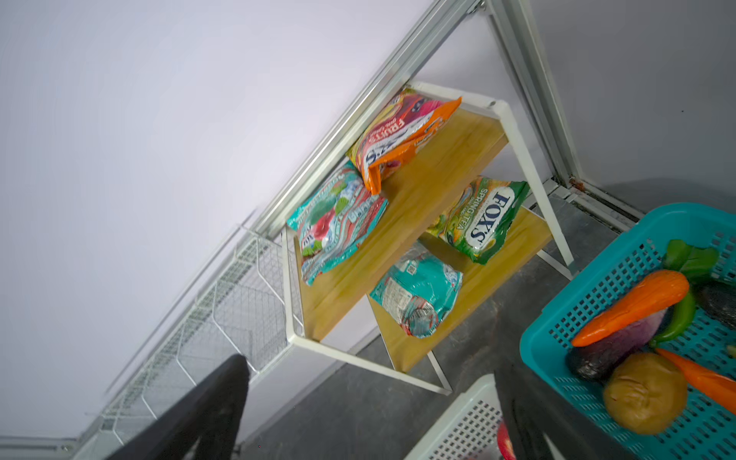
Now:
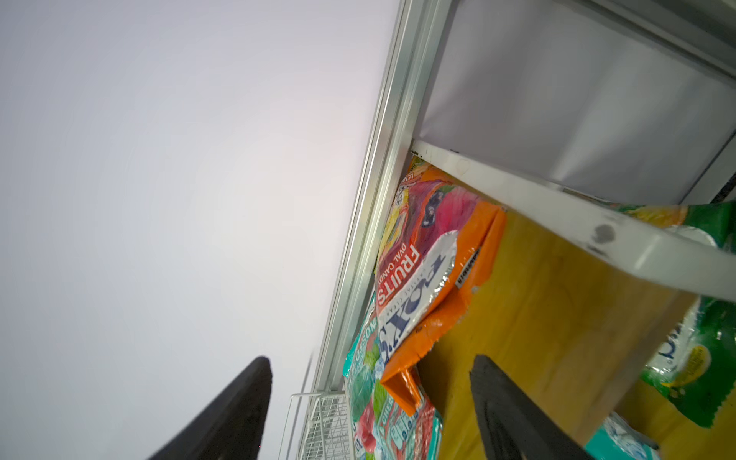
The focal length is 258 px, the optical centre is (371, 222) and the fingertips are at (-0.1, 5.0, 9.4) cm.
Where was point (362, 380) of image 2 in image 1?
[325, 202]
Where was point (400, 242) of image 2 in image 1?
[392, 118]
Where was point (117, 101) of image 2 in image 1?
out of view
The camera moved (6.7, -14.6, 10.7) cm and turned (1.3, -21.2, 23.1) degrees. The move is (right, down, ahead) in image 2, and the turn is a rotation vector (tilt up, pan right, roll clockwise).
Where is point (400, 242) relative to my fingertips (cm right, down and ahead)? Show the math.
Match in image 1: (392, 118)
Lens distortion: small, but non-square pixels can throw off triangulation
Depth by eye ≈ 18.4 cm
Right of the camera = (x - centre x) × depth / focal length = (400 - 371) × 18.4 / 258 = 2.1 cm
Down from the camera = (y - centre y) × depth / focal length = (242 - 222) × 18.4 / 258 = 1.4 cm
From the fingertips = (right, down, depth) - fingertips = (2.1, 1.4, 18.4) - (-0.1, 5.0, 9.4) = (2.2, -3.6, 9.0) cm
Is that point where the fingertips would close? no
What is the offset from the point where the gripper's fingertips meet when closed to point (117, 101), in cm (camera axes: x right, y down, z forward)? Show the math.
Match in image 1: out of view, so can't triangulate
Depth by eye ≈ 19.9 cm
Right of the camera ≈ -19.7 cm
Down from the camera ≈ -8.7 cm
From the fingertips = (right, down, depth) - fingertips = (-19.7, -8.7, 19.9) - (-0.1, 5.0, 9.4) = (-19.6, -13.7, 10.5) cm
Is that point where the fingertips would close? no
